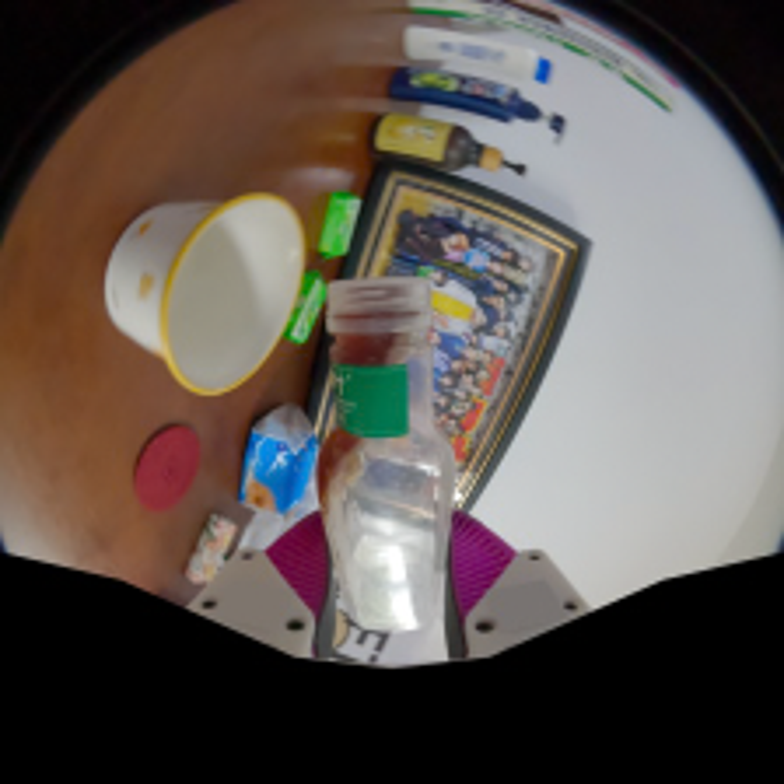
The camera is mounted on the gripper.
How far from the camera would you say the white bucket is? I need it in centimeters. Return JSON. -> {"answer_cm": 13.5}
